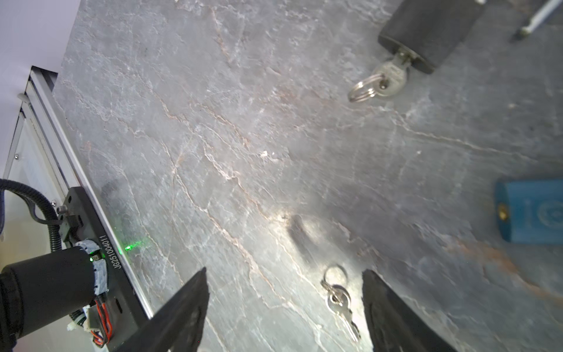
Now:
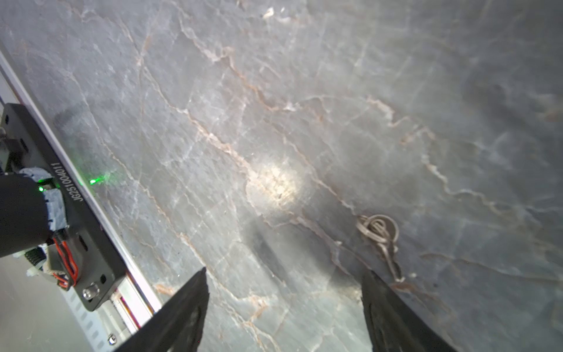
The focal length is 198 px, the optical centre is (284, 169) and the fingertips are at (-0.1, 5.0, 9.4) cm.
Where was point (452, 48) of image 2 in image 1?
[383, 196]
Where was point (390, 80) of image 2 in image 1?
[346, 210]
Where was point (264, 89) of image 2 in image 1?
[262, 203]
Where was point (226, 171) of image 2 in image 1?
[234, 259]
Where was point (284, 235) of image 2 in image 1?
[278, 315]
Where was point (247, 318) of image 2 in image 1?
out of view
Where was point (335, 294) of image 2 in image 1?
out of view
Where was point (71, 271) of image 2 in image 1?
[107, 330]
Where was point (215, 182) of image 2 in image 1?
[226, 266]
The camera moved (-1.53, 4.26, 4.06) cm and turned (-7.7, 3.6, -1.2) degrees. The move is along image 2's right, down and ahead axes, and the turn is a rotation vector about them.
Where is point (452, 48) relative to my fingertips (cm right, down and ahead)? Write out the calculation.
Match in image 1: (383, 196)
Lens distortion: small, but non-square pixels can throw off triangulation
Depth by eye: about 7.5 cm
Right of the camera: about 6.3 cm
Down from the camera: about -4.3 cm
Offset = (right, down, depth) - fingertips = (6.3, -4.3, 7.5) - (-0.1, 5.0, 9.4) = (6.4, -9.3, -1.9) cm
Between the fingers? no
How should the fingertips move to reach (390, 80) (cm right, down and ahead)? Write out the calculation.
Match in image 1: (346, 210)
Lens distortion: small
With the camera's turn undone = (346, 210) rotated by (7.7, -3.6, 1.2) degrees = (331, 183)
Shift in y = 183 - 80 = 103 px
Pixels from centre = 183 - 169 = 14 px
Depth = (focal length * move down - pixels from centre * move ahead) / shift = (198 * 4.26 - 14 * 4.06) / 103 = (843.48 - 56.84) / 103 = 786.64 / 103 = 7.6 cm
Right of the camera: about 4.1 cm
Down from the camera: about -3.2 cm
Offset = (right, down, depth) - fingertips = (4.1, -3.2, 7.6) - (-0.1, 5.0, 9.4) = (4.2, -8.2, -1.8) cm
Between the fingers? no
